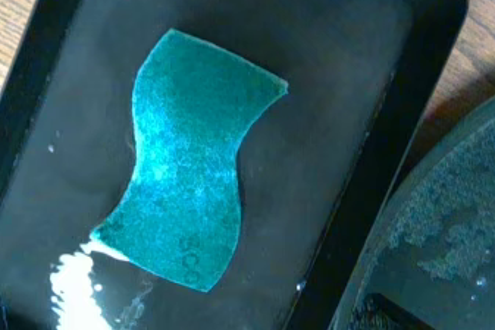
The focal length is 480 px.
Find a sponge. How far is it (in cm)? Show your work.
Pixel: (203, 91)
Endpoints: (151, 272), (222, 49)
Apparent size = sqrt((222 - 151)^2 + (272 - 49)^2) = 234 px
True size ≈ 11.7 cm
Depth = focal length * true size / apparent size = 480 * 11.7 / 234 = 24.0 cm
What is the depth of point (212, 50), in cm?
23.1
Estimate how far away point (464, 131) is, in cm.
24.9
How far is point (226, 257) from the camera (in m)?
0.242
